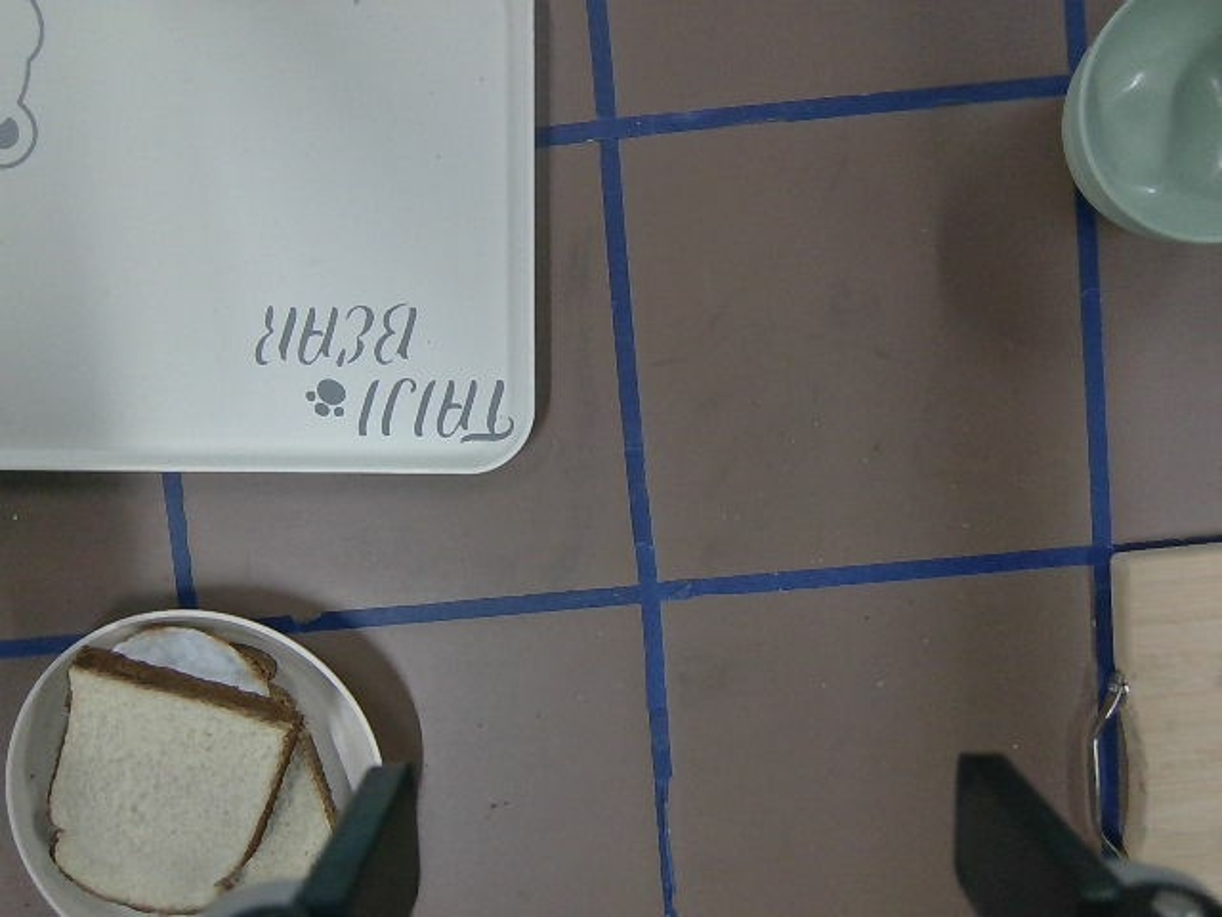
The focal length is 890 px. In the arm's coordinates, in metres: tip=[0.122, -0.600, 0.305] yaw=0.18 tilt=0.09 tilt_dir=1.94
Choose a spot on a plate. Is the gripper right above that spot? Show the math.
Plate: pixel (333, 715)
Where the gripper would land: (650, 553)
Error right in the image: about -0.172 m
Error up in the image: about -0.085 m
Image right, in the arm's axes = (cos(yaw), sin(yaw)) = (cos(0.18), sin(0.18)) = (0.984, 0.179)
Image up, in the arm's axes = (-sin(yaw), cos(yaw)) = (-0.179, 0.984)
Move = error right * image right + error up * image up = -0.172 * (0.984, 0.179) + (-0.085) * (-0.179, 0.984) = (-0.154, -0.114) m
Goal = tip + move = (0.122, -0.600) + (-0.154, -0.114) = (-0.032, -0.714) m
Length of the move = sqrt((-0.154)^2 + (-0.114)^2) = 0.192 m
Lined up (within 0.02 m)? 0.192 >= 0.02, so no
